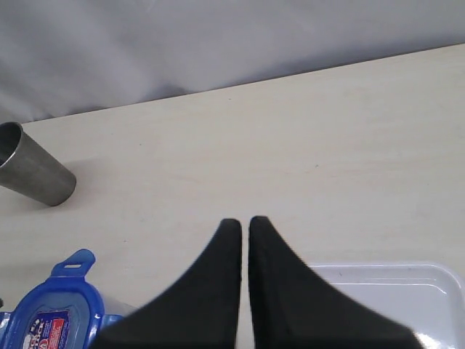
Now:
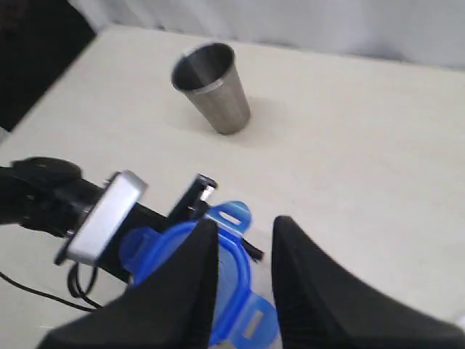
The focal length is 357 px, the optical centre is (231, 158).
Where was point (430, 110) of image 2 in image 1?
[212, 123]
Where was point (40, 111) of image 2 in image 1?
out of view
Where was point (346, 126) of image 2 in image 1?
[154, 157]
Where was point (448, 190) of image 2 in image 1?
[235, 178]
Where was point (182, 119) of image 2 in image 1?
[12, 206]
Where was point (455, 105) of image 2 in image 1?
[228, 112]
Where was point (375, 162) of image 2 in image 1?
[181, 178]
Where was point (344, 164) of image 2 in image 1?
[158, 189]
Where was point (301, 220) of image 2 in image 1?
[132, 252]
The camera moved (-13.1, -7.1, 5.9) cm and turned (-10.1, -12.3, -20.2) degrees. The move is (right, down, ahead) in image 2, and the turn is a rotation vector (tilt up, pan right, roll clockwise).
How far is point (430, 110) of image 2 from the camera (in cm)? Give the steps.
In image 1: (212, 123)
Lens distortion: small
Corrected for the turn = (212, 123) rotated by (10.1, 12.3, 20.2) degrees = (314, 67)
Shift in x = 314 − 430 = -116 px
Pixels from centre = 314 − 231 = 83 px
Depth = (focal length × move right − pixels from centre × move ahead) ÷ shift = (357 × (-13.1) − 83 × 5.9) ÷ (-116) = (-4676.7 − 489.7) ÷ (-116) = -5166.4 ÷ (-116) = 44.5 cm
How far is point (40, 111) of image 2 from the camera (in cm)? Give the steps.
In image 1: out of view, so can't triangulate
Estimated depth ≈ 72.0 cm
